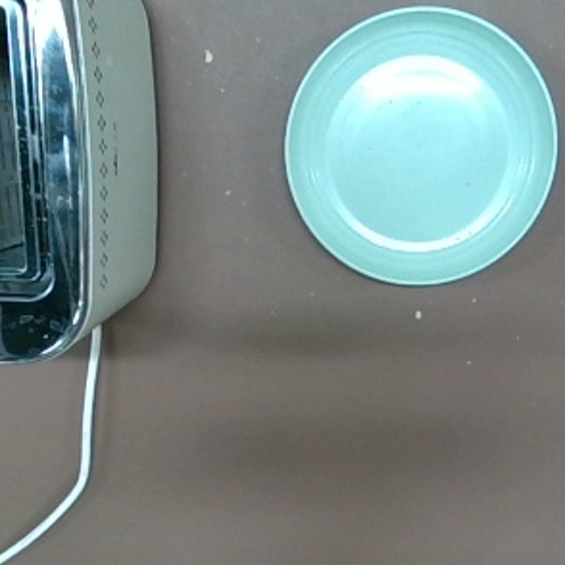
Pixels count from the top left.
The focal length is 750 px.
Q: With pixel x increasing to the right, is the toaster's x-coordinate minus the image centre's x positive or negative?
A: negative
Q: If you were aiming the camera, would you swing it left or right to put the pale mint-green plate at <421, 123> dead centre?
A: right
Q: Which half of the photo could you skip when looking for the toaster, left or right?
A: right
